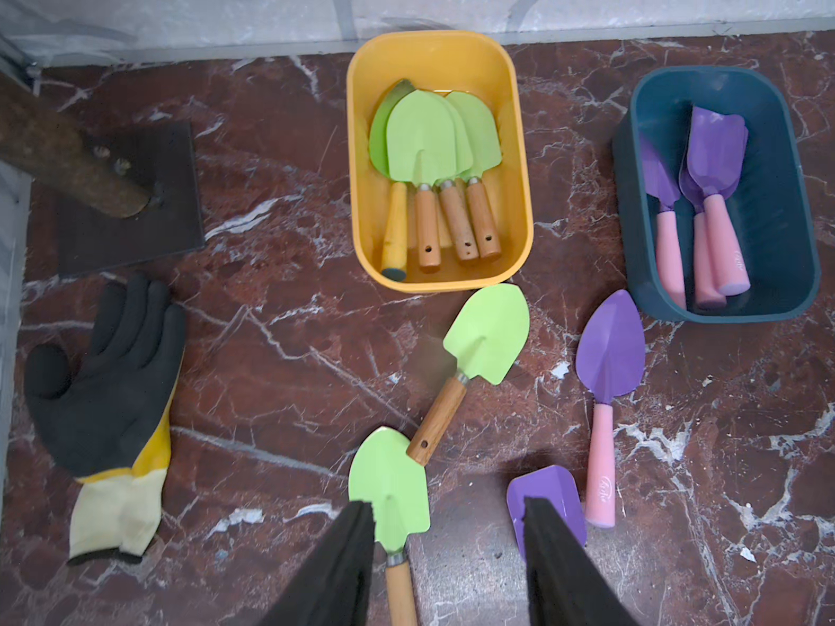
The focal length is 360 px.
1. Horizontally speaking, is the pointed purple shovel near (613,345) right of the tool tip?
yep
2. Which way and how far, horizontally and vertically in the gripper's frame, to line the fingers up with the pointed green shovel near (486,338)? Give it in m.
Aligning the claw with the pointed green shovel near (486,338) in the tool frame takes 0.04 meters right and 0.10 meters down.
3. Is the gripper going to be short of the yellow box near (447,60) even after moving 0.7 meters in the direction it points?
nope
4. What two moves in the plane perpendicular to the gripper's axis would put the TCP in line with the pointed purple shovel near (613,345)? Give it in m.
The sideways and vertical offset from the gripper's axis to the pointed purple shovel near (613,345) is 0.18 meters right and 0.11 meters down.
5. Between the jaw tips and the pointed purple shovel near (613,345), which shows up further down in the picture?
In the picture, the jaw tips appear further down.
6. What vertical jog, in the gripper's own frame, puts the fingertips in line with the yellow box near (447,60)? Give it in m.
The up/down move of the end effector in its own frame that lines it up with the yellow box near (447,60) is 0.14 meters up.
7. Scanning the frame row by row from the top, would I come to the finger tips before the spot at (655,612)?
Yep.
